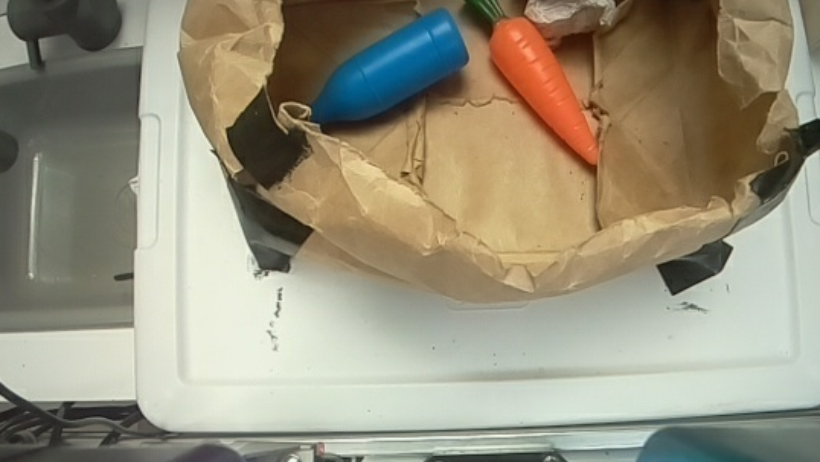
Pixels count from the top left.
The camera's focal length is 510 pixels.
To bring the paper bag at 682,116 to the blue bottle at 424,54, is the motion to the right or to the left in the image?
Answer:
left
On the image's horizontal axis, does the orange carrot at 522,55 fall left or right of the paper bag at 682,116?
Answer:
left
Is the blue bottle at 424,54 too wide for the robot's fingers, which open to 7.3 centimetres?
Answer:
nope
